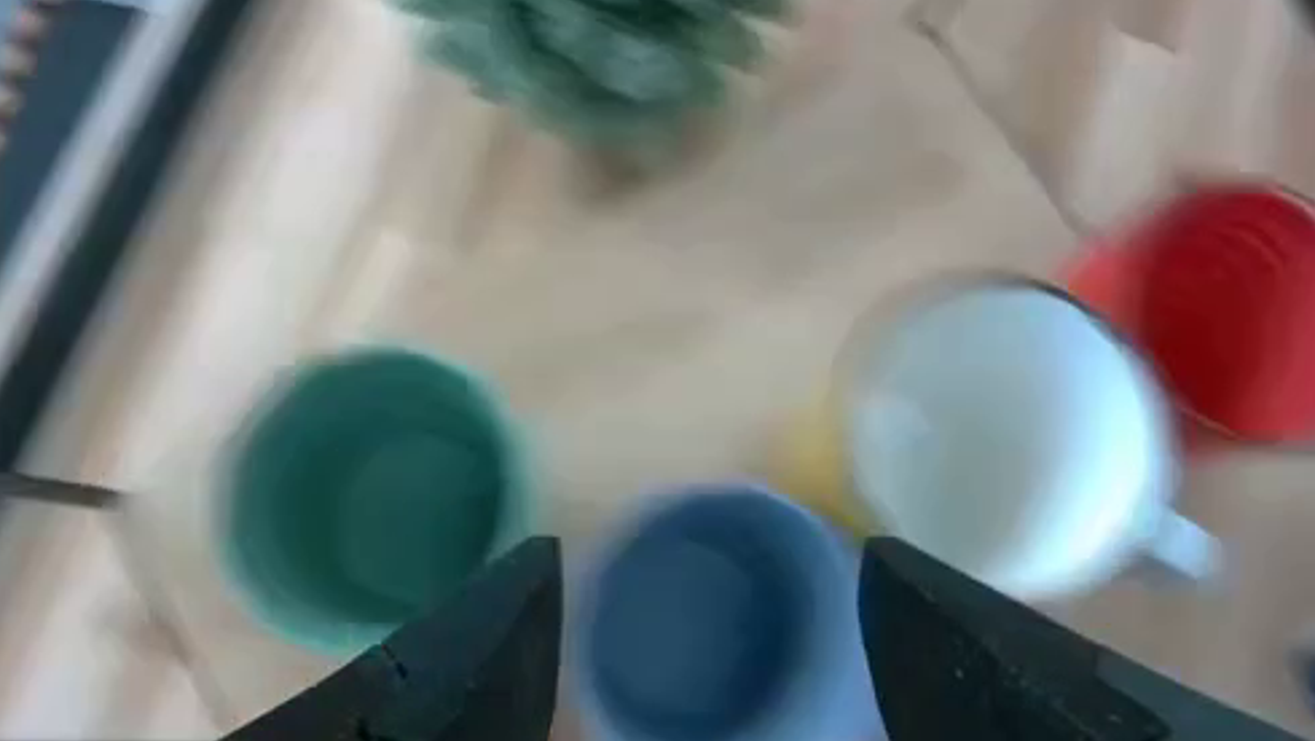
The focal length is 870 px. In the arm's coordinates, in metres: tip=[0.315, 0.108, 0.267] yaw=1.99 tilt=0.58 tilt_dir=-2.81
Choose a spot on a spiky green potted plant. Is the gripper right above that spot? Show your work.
Spiky green potted plant: at (594, 30)
Going straight down, the gripper lands at: (645, 608)
Error right in the image ≈ -0.021 m
Error up in the image ≈ 0.200 m
Image right, in the arm's axes = (cos(yaw), sin(yaw)) = (cos(1.99), sin(1.99)) = (-0.407, 0.913)
Image up, in the arm's axes = (-sin(yaw), cos(yaw)) = (-0.913, -0.407)
Move = error right * image right + error up * image up = -0.021 * (-0.407, 0.913) + 0.200 * (-0.913, -0.407) = (-0.174, -0.101) m
Target = tip + move = (0.315, 0.108) + (-0.174, -0.101) = (0.141, 0.007) m
Length of the move = sqrt((-0.174)^2 + (-0.101)^2) = 0.201 m
Lined up (within 0.02 m)? 0.201 >= 0.02, so no
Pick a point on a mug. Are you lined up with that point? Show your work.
Mug: at (379, 476)
Going straight down, the gripper lands at: (645, 608)
Error right in the image ≈ -0.100 m
Error up in the image ≈ 0.049 m
Image right, in the arm's axes = (cos(yaw), sin(yaw)) = (cos(1.99), sin(1.99)) = (-0.407, 0.913)
Image up, in the arm's axes = (-sin(yaw), cos(yaw)) = (-0.913, -0.407)
Move = error right * image right + error up * image up = -0.100 * (-0.407, 0.913) + 0.049 * (-0.913, -0.407) = (-0.004, -0.111) m
Target = tip + move = (0.315, 0.108) + (-0.004, -0.111) = (0.311, -0.003) m
Length of the move = sqrt((-0.004)^2 + (-0.111)^2) = 0.111 m
Lined up (within 0.02 m)? 0.111 >= 0.02, so no
